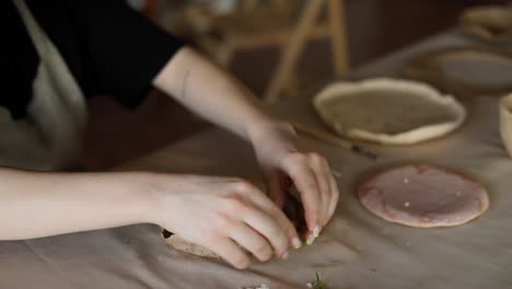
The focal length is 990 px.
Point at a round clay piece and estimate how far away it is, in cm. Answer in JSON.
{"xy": [423, 196], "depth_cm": 111.2}
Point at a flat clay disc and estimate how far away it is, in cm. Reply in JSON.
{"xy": [387, 111], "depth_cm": 130.6}
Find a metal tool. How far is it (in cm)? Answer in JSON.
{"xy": [335, 140], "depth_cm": 123.5}
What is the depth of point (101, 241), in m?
1.07
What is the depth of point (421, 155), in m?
1.20
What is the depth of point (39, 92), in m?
1.26
